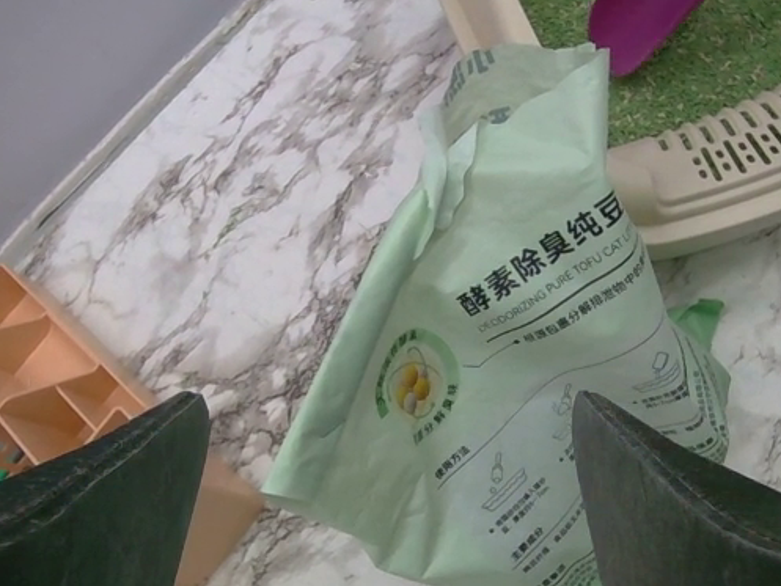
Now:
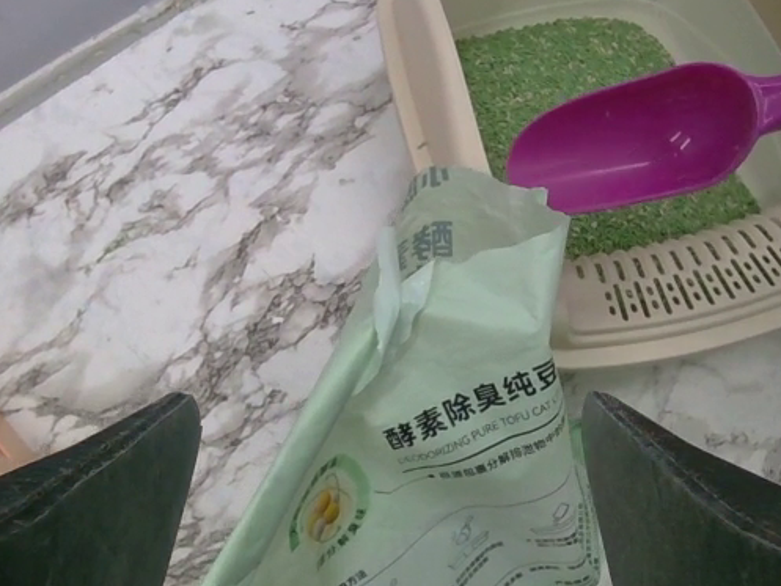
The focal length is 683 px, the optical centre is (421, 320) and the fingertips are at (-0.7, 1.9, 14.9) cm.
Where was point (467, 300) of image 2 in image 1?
[515, 152]
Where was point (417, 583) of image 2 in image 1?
[523, 456]
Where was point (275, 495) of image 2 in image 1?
[346, 351]
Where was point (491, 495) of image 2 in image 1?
[582, 354]
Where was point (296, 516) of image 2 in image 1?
[380, 383]
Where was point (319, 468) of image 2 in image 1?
[397, 338]
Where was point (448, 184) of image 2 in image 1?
[496, 67]
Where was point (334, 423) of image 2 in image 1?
[399, 289]
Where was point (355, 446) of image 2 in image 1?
[433, 320]
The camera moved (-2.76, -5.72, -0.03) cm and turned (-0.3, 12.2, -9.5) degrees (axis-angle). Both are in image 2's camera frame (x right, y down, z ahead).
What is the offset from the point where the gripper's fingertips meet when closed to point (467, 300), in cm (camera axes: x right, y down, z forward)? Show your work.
Match in image 1: (515, 152)
Lens distortion: small
With the camera's turn undone = (515, 152) rotated by (0.3, -12.2, 9.5) degrees = (396, 156)
Parallax in y = 156 - 300 = -144 px
Pixels from centre = 156 - 320 = -164 px
Depth = (focal length * move down - pixels from centre * move ahead) / parallax = (683 * (-5.72) - (-164) * (-0.03)) / (-144) = (-3906.76 - 4.92) / (-144) = -3911.68 / (-144) = 27.2 cm
Right of the camera = (x - centre x) * depth / focal length = (467 - 421) * 27.2 / 683 = 1.8 cm
Down from the camera = (y - centre y) * depth / focal length = (300 - 320) * 27.2 / 683 = -0.8 cm
From the fingertips = (right, down, depth) - fingertips = (1.8, -0.8, 27.2) - (-0.7, 1.9, 14.9) = (2.5, -2.7, 12.3) cm
Between the fingers? no
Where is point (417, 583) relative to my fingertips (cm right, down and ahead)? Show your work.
Match in image 1: (523, 456)
Lens distortion: small
With the camera's turn undone = (523, 456) rotated by (0.3, -12.2, 9.5) degrees = (354, 454)
Parallax in y = 454 - 583 = -129 px
Pixels from centre = 454 - 320 = 134 px
Depth = (focal length * move down - pixels from centre * move ahead) / parallax = (683 * (-5.72) - 134 * (-0.03)) / (-129) = (-3906.76 - (-4.02)) / (-129) = -3902.74 / (-129) = 30.3 cm
Right of the camera = (x - centre x) * depth / focal length = (417 - 421) * 30.3 / 683 = -0.2 cm
Down from the camera = (y - centre y) * depth / focal length = (583 - 320) * 30.3 / 683 = 11.7 cm
From the fingertips = (right, down, depth) - fingertips = (-0.2, 11.7, 30.3) - (-0.7, 1.9, 14.9) = (0.5, 9.8, 15.4) cm
Between the fingers? no
